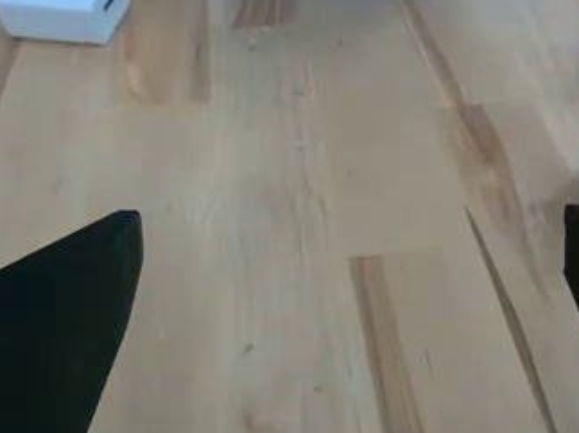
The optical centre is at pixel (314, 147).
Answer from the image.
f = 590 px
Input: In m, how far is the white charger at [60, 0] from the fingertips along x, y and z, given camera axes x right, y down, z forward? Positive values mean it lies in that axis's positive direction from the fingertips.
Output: (-0.121, -0.080, 0.147)
